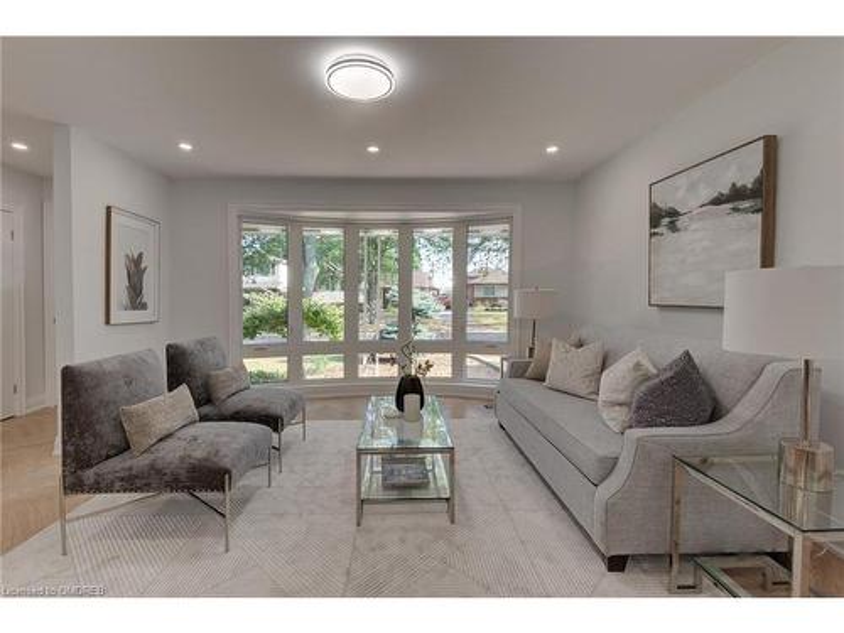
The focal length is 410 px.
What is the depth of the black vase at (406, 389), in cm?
278.2
